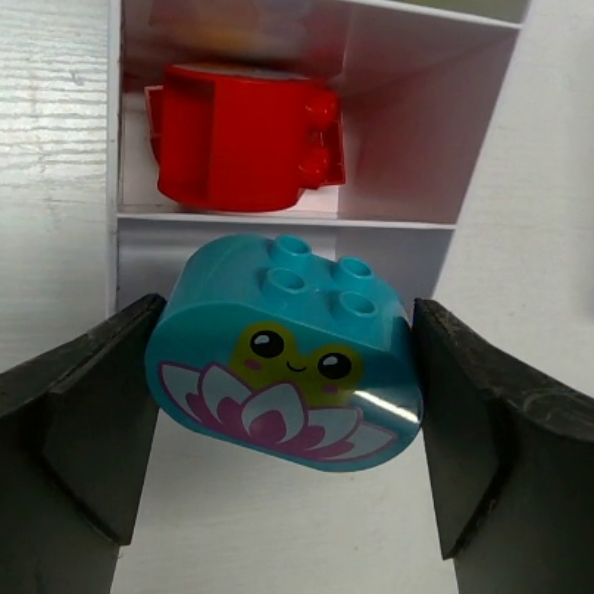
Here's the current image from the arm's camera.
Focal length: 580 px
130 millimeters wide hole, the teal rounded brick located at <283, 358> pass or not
yes
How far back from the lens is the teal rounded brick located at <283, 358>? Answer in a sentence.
From the lens, the teal rounded brick located at <283, 358> is about 114 millimeters away.
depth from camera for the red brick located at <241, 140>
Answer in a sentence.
The z-distance from the camera to the red brick located at <241, 140> is 137 millimeters.
